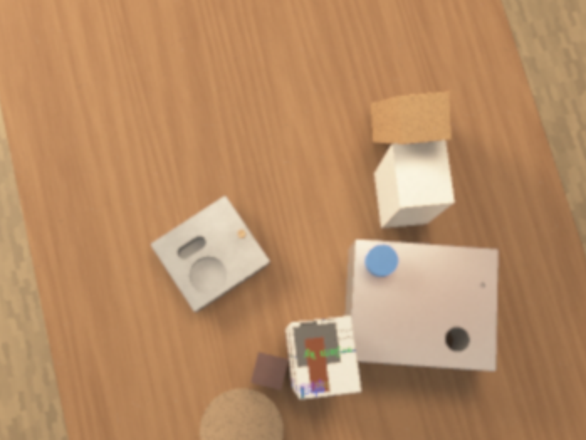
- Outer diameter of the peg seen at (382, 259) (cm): 3.6 centimeters
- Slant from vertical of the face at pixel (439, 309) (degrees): 90°
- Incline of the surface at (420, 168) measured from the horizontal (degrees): 0°
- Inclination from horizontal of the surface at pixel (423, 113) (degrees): 19°
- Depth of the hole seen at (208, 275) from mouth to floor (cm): 1.0 centimeters
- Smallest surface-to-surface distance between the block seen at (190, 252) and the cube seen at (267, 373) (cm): 8.3 centimeters
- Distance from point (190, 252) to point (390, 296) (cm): 25.4 centimeters
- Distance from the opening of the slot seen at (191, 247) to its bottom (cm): 2.2 centimeters
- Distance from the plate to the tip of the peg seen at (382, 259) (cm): 1.7 centimeters
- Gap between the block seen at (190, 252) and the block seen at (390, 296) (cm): 9.8 centimeters
